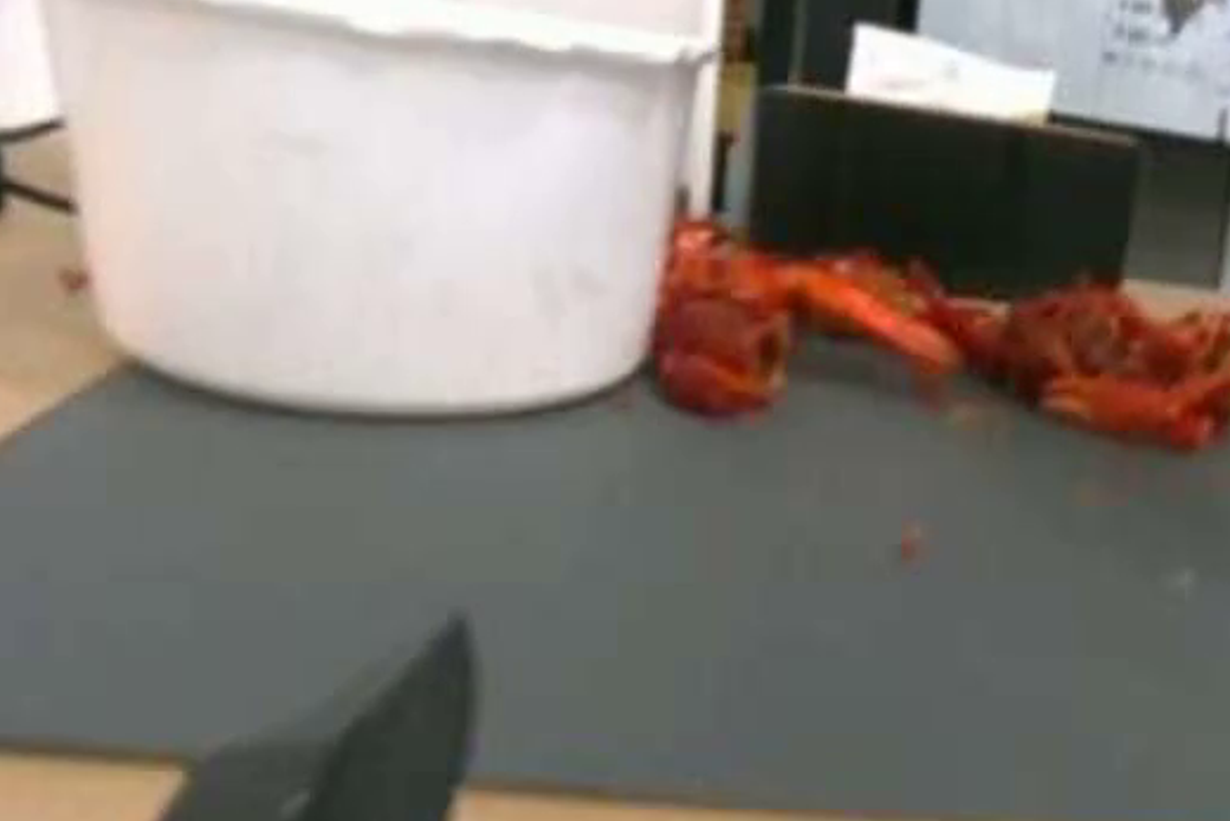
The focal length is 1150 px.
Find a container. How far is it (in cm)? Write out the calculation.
Location: (365, 197)
Opposite edges: (74, 155), (663, 249)
Apparent span = sqrt((663 - 74)**2 + (249 - 155)**2) = 596 px
Actual span ~ 17.9 cm
Distance from the camera = focal length * actual span / apparent span = 1150 * 17.9 / 596 = 34.5 cm
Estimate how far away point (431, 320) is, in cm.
34.1
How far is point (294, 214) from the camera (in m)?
0.32
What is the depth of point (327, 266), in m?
0.33
